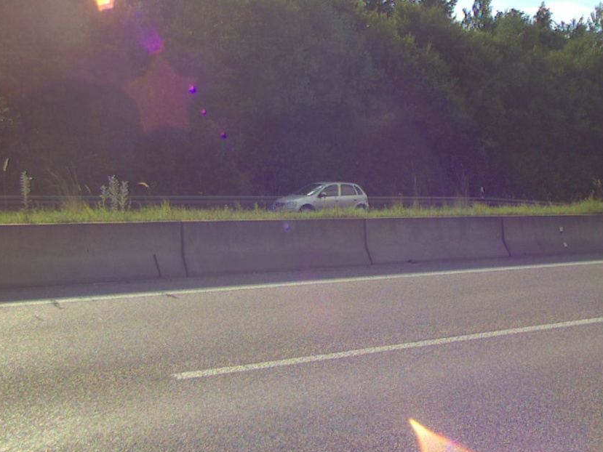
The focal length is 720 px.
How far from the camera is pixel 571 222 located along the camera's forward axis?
1599 cm

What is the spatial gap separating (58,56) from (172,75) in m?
8.08

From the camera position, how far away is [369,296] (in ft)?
29.4

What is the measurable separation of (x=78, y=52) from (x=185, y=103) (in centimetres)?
590

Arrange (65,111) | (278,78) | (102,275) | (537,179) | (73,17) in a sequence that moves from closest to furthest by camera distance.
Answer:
1. (102,275)
2. (73,17)
3. (65,111)
4. (278,78)
5. (537,179)

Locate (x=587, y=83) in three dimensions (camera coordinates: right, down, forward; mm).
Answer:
(20076, -9674, 51387)

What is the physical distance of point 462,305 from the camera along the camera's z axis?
846 centimetres

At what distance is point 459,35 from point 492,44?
140 inches

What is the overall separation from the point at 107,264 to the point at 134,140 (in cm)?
2589

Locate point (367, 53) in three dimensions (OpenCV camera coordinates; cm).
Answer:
(375, -953, 4090)

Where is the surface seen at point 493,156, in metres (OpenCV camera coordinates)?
(11.97, -4.24, 45.52)

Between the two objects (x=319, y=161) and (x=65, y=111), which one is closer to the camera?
(x=65, y=111)

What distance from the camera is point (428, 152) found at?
43.3 meters

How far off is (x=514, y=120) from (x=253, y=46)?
19.3 meters

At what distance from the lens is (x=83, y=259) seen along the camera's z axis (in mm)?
9862

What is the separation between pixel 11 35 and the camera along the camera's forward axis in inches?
1139

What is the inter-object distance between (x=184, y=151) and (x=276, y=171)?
218 inches

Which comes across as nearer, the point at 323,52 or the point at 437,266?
the point at 437,266

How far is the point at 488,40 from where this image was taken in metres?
47.4

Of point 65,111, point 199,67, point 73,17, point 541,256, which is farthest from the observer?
point 199,67

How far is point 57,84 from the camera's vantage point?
96.9 feet

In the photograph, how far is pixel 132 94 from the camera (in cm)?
3539

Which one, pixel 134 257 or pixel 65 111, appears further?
pixel 65 111
